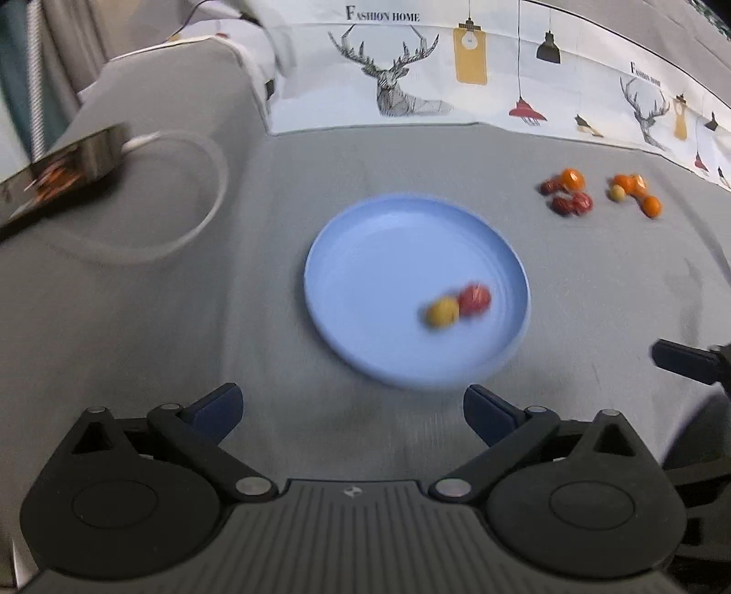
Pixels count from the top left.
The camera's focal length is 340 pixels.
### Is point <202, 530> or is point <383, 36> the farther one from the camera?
point <383, 36>

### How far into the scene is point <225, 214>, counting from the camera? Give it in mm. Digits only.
304

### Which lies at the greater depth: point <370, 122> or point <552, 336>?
point <370, 122>

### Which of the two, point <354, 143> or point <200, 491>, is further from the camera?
point <354, 143>

